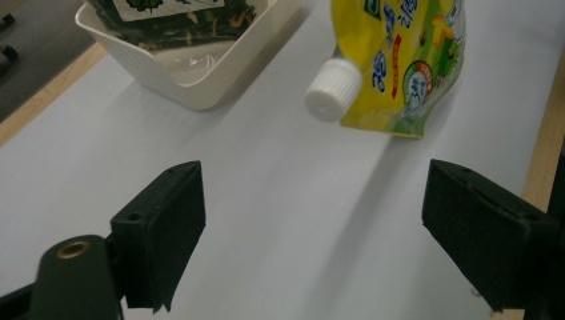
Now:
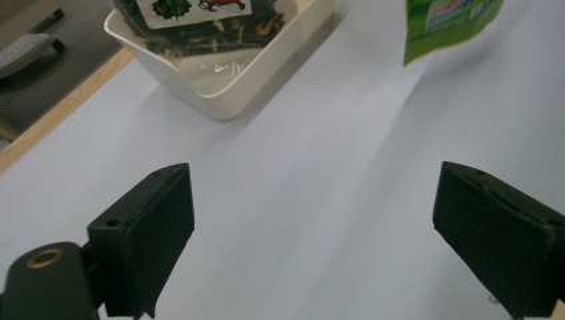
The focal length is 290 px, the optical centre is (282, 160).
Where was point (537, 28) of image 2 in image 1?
[479, 18]
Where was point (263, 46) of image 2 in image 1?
[236, 38]
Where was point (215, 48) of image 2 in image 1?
[189, 41]
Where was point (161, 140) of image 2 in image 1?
[140, 133]
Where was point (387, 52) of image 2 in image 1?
hidden
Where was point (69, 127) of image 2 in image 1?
[39, 126]
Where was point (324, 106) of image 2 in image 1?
[298, 92]
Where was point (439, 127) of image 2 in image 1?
hidden
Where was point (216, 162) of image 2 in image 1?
[197, 150]
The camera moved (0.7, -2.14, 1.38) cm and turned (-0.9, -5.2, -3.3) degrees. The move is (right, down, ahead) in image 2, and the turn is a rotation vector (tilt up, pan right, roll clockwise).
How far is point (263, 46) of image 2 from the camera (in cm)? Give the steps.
Same point in image 1: (236, 38)
Lens distortion: small
Without the rotation = (236, 38) rotated by (0.9, 5.2, 3.3) degrees = (270, 32)
Parallax in y = 32 - 46 = -14 px
Pixels from centre = 32 - 160 = -128 px
Depth = (focal length · move down - pixels from centre · move ahead) / parallax = (290 · (-2.14) - (-128) · 1.38) / (-14) = (-620.6 - (-176.64)) / (-14) = -443.96 / (-14) = 31.7 cm
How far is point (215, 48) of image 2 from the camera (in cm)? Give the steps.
Same point in image 1: (189, 41)
Lens distortion: small
Without the rotation = (189, 41) rotated by (0.9, 5.2, 3.3) degrees = (224, 34)
Parallax in y = 34 - 48 = -14 px
Pixels from centre = 34 - 160 = -126 px
Depth = (focal length · move down - pixels from centre · move ahead) / parallax = (290 · (-2.14) - (-126) · 1.38) / (-14) = (-620.6 - (-173.88)) / (-14) = -446.72 / (-14) = 31.9 cm
